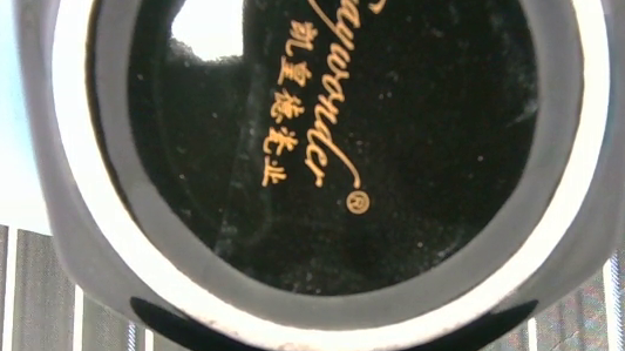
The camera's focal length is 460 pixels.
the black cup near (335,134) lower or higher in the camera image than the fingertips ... higher
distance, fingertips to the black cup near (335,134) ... 0.08 meters
